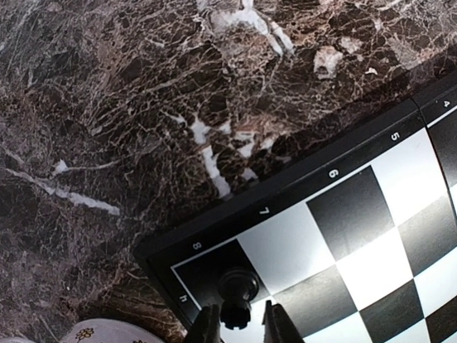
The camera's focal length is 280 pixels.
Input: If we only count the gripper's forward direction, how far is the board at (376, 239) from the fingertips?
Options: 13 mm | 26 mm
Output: 26 mm
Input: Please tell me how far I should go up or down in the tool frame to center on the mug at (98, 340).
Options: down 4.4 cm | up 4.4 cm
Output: down 4.4 cm
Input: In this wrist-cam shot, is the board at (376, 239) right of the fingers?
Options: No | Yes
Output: Yes
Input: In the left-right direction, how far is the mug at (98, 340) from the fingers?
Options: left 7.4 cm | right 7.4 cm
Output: left 7.4 cm
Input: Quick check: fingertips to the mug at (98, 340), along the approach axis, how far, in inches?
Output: 0.3 in.
